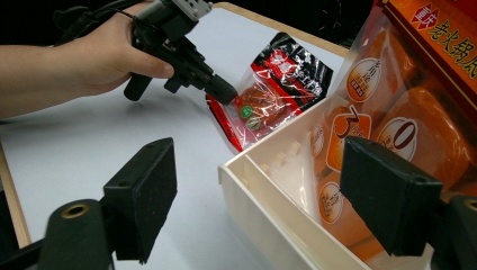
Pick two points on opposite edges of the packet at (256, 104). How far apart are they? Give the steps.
Physical size ≈ 15.1 cm
Endpoints: (226, 133), (312, 55)
Size in the image = sqrt((312 - 226)^2 + (133 - 55)^2) = 116 px
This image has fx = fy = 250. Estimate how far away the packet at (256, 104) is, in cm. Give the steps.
Distance from the camera = focal length * physical size / size in the image = 250 * 15.1 / 116 = 32.5 cm
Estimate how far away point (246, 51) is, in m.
0.466
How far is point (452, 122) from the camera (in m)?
0.118
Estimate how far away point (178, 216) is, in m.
0.239
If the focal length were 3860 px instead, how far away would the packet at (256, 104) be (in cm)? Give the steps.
Distance from the camera = focal length * physical size / size in the image = 3860 * 15.1 / 116 = 502.5 cm
